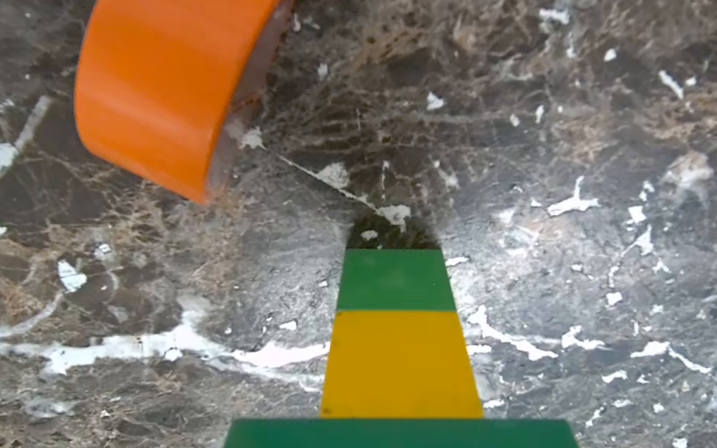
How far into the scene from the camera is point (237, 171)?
0.163 metres

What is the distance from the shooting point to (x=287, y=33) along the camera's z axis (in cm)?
14.9

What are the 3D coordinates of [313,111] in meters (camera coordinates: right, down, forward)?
(-0.013, -0.031, 0.156)

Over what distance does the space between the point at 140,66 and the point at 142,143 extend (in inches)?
0.66

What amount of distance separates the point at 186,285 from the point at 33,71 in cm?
7.2

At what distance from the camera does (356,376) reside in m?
0.110

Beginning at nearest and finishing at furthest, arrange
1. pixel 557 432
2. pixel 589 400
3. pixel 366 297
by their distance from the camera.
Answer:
pixel 557 432
pixel 366 297
pixel 589 400

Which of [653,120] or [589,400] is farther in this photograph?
[589,400]

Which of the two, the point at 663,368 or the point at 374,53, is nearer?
the point at 374,53

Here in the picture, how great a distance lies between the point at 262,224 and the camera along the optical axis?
168 mm

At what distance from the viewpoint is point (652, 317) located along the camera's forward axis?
0.173m

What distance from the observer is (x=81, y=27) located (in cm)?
15.1

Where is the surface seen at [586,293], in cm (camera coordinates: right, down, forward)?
(7.8, 2.2, 17.1)

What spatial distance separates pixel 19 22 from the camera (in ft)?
0.498

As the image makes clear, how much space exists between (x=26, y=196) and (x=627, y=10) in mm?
185

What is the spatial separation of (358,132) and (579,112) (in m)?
0.066

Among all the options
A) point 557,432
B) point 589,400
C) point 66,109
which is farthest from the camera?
point 589,400

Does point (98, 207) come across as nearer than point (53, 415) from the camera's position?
Yes

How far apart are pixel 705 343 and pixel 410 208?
0.116 metres

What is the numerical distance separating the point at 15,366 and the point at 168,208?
8.1cm

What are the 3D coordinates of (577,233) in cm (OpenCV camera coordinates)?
(7.2, 0.3, 16.4)

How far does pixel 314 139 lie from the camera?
0.520 feet

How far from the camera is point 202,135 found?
0.397 ft
